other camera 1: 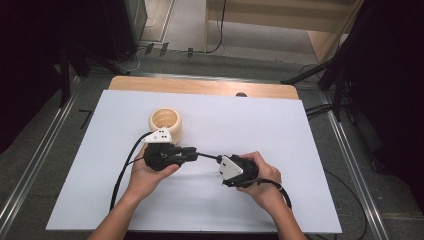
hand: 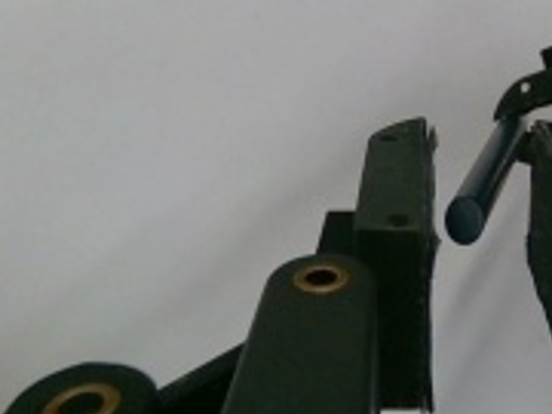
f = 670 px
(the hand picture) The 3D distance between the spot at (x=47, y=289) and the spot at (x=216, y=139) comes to 7.9cm.
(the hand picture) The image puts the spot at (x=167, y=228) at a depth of 22.5cm.
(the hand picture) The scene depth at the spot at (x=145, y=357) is 19.7cm.
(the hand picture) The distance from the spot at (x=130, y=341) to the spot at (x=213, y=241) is 4.1cm.
